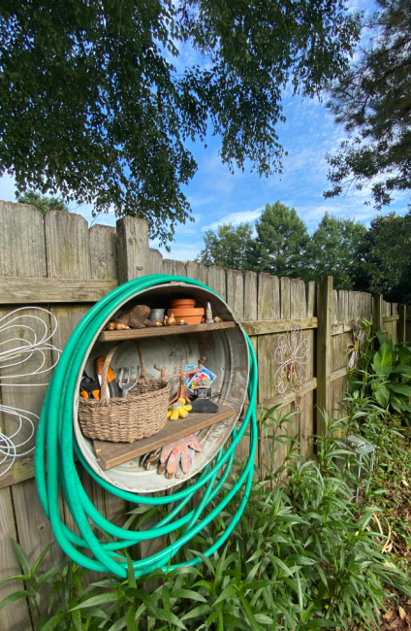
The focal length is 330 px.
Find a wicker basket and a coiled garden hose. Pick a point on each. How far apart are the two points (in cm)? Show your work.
Wicker basket: pixel (125, 410), depth ≈ 76.2 cm
Coiled garden hose: pixel (70, 479), depth ≈ 69.5 cm
Difference in the image plane ≈ 16.3 cm
Depth difference = 76.2 - 69.5 = 6.7 cm
Distance = sqrt(difference in the image plane^2 + depth difference^2) = sqrt(16.3^2 + 6.7^2) = 17.6 cm
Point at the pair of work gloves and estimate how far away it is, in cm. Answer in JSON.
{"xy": [173, 456], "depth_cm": 90.7}
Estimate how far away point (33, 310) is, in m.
0.836
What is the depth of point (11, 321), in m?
0.796
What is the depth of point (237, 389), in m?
1.077
